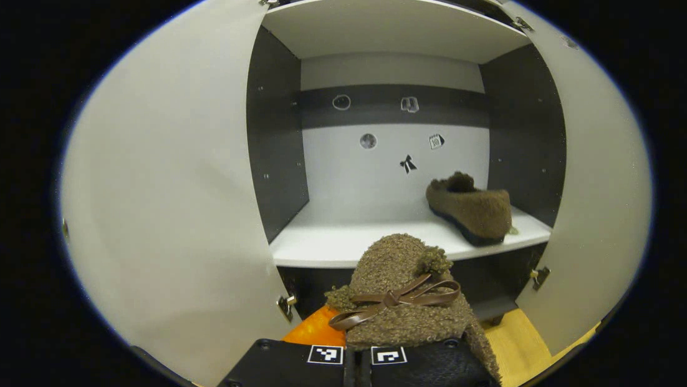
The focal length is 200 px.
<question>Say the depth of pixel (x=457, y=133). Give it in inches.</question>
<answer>17.0 inches.</answer>
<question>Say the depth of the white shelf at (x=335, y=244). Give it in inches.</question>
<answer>11.0 inches.</answer>
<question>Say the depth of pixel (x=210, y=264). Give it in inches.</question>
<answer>5.1 inches.</answer>
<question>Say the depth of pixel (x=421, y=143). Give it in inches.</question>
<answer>17.7 inches.</answer>
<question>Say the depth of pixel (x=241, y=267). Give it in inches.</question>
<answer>6.7 inches.</answer>
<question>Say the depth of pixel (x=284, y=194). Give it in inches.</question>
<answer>14.1 inches.</answer>
